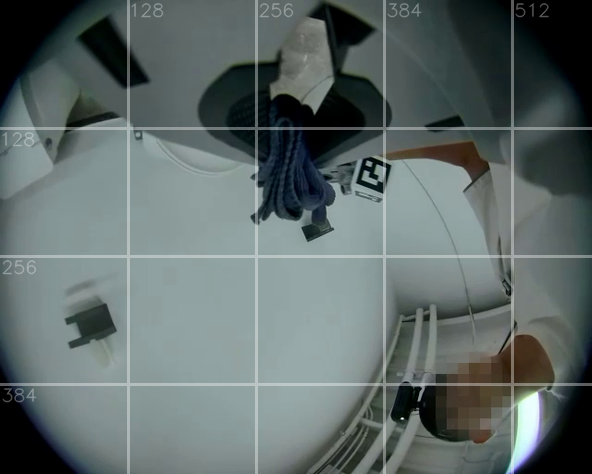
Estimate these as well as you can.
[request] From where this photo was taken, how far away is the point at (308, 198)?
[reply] around 100 mm
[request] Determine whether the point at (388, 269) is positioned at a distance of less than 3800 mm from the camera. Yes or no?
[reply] yes
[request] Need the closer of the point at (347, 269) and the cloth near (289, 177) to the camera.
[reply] the cloth near (289, 177)
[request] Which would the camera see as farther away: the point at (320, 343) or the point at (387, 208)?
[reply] the point at (387, 208)
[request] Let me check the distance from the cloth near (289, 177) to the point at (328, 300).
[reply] around 861 mm
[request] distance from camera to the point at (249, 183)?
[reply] around 706 mm
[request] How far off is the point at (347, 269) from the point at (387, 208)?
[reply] around 993 mm
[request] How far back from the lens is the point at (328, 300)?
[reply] around 801 mm
